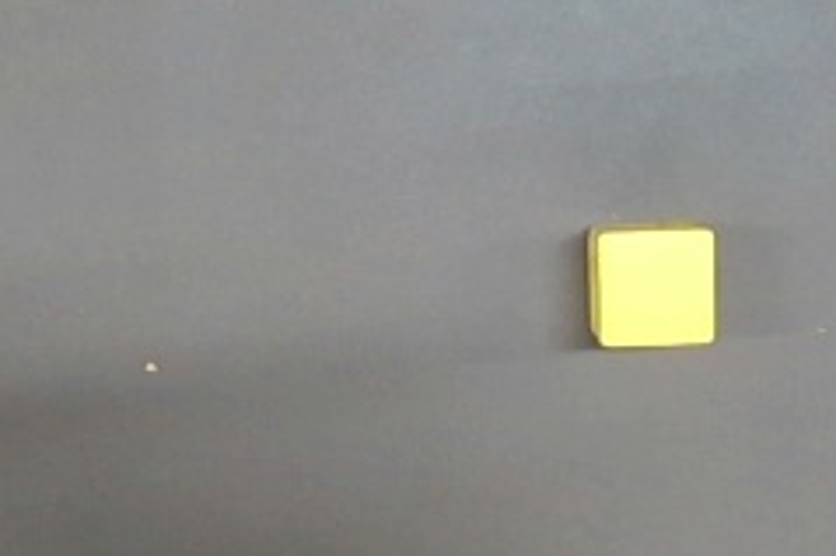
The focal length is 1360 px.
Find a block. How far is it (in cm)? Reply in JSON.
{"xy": [652, 284], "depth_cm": 57.9}
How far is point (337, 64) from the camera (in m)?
0.602
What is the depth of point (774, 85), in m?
0.603
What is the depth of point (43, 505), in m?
0.647
